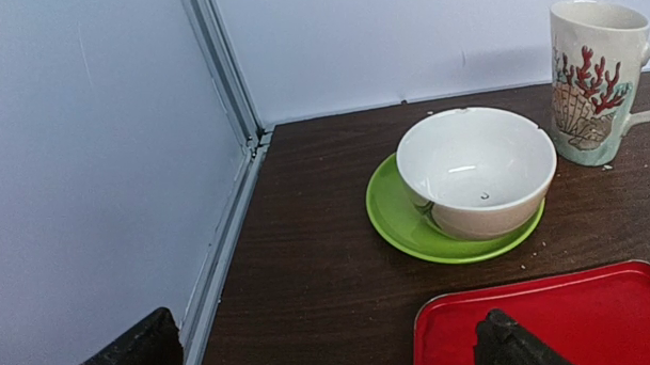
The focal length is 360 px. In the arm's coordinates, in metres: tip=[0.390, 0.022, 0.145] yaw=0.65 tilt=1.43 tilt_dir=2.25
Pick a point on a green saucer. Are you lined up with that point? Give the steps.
Green saucer: pixel (395, 213)
Spot straight below the gripper: below the picture
Error right in the picture ≈ 0.030 m
Error up in the picture ≈ 0.165 m
Picture right, in the arm's axes = (cos(yaw), sin(yaw)) = (cos(0.65), sin(0.65)) = (0.796, 0.605)
Picture up, in the arm's axes = (-sin(yaw), cos(yaw)) = (-0.605, 0.796)
Move = error right * picture right + error up * picture up = 0.030 * (0.796, 0.605) + 0.165 * (-0.605, 0.796) = (-0.076, 0.149) m
Target = tip + move = (0.390, 0.022) + (-0.076, 0.149) = (0.314, 0.171) m
Distance to move = sqrt((-0.076)^2 + 0.149^2) = 0.167 m
Lined up (within 0.02 m)? 0.167 >= 0.02, so no
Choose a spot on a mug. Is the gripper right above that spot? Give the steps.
Mug: pixel (592, 80)
Spot straight below the gripper: below the picture
Error right in the picture ≈ 0.214 m
Error up in the picture ≈ 0.175 m
Picture right, in the arm's axes = (cos(yaw), sin(yaw)) = (cos(0.65), sin(0.65)) = (0.796, 0.605)
Picture up, in the arm's axes = (-sin(yaw), cos(yaw)) = (-0.605, 0.796)
Move = error right * picture right + error up * picture up = 0.214 * (0.796, 0.605) + 0.175 * (-0.605, 0.796) = (0.064, 0.269) m
Target = tip + move = (0.390, 0.022) + (0.064, 0.269) = (0.454, 0.291) m
Distance to move = sqrt(0.064^2 + 0.269^2) = 0.277 m
Lined up (within 0.02 m)? 0.277 >= 0.02, so no
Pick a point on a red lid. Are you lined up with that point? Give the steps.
Red lid: pixel (571, 319)
Spot straight below the gripper: below the picture
Error right in the picture ≈ 0.133 m
Error up in the picture ≈ 0.041 m
Picture right, in the arm's axes = (cos(yaw), sin(yaw)) = (cos(0.65), sin(0.65)) = (0.796, 0.605)
Picture up, in the arm's axes = (-sin(yaw), cos(yaw)) = (-0.605, 0.796)
Move = error right * picture right + error up * picture up = 0.133 * (0.796, 0.605) + 0.041 * (-0.605, 0.796) = (0.081, 0.113) m
Target = tip + move = (0.390, 0.022) + (0.081, 0.113) = (0.471, 0.135) m
Distance to move = sqrt(0.081^2 + 0.113^2) = 0.139 m
Lined up (within 0.02 m)? 0.139 >= 0.02, so no
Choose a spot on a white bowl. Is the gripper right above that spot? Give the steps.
White bowl: pixel (476, 165)
Spot straight below the gripper: below the picture
Error right in the picture ≈ 0.107 m
Error up in the picture ≈ 0.185 m
Picture right, in the arm's axes = (cos(yaw), sin(yaw)) = (cos(0.65), sin(0.65)) = (0.796, 0.605)
Picture up, in the arm's axes = (-sin(yaw), cos(yaw)) = (-0.605, 0.796)
Move = error right * picture right + error up * picture up = 0.107 * (0.796, 0.605) + 0.185 * (-0.605, 0.796) = (-0.027, 0.212) m
Target = tip + move = (0.390, 0.022) + (-0.027, 0.212) = (0.363, 0.234) m
Distance to move = sqrt((-0.027)^2 + 0.212^2) = 0.214 m
Lined up (within 0.02 m)? 0.214 >= 0.02, so no
